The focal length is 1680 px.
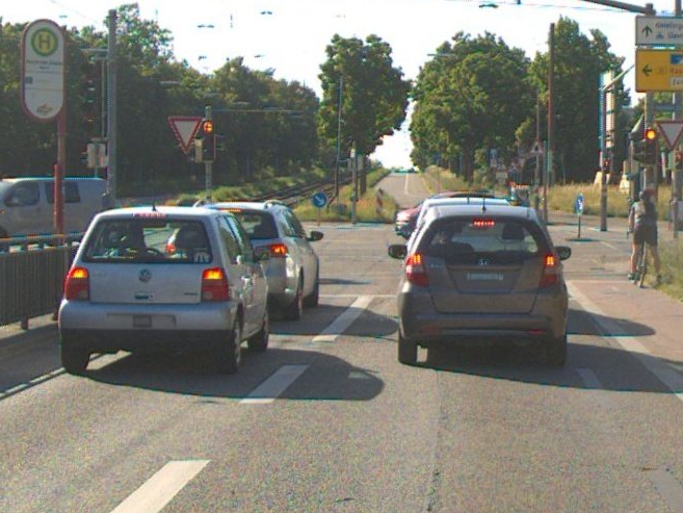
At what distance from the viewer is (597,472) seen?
9.83 meters

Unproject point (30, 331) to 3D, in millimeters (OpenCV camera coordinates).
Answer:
(-3361, 767, 18723)

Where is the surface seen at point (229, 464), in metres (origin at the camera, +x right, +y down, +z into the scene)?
(-0.65, 1.16, 10.00)

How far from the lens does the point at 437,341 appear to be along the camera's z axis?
16656mm

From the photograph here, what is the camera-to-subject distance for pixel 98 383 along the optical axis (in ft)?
47.5

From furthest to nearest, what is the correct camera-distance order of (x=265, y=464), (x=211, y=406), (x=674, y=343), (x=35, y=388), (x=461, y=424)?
(x=674, y=343)
(x=35, y=388)
(x=211, y=406)
(x=461, y=424)
(x=265, y=464)

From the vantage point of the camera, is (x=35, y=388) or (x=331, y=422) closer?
(x=331, y=422)

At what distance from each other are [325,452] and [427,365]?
5.65 m

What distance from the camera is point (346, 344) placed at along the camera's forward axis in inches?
724

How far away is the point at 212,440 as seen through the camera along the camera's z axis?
36.5ft

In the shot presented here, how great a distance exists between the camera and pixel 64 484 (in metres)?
9.39

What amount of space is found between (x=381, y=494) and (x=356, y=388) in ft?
16.6

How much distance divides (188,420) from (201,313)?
306 cm

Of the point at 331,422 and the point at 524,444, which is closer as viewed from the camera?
the point at 524,444

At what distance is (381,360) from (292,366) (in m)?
1.15

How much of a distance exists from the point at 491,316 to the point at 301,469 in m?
6.30

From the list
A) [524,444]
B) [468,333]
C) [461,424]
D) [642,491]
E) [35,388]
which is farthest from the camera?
[468,333]

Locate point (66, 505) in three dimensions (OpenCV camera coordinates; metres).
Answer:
(-1.40, 1.21, 8.84)

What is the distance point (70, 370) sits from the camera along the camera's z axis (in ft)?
51.0

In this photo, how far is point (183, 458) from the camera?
10.4m

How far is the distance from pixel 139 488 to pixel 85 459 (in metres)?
1.10

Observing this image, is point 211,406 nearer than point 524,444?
No

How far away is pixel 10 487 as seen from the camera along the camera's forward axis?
9.30 m
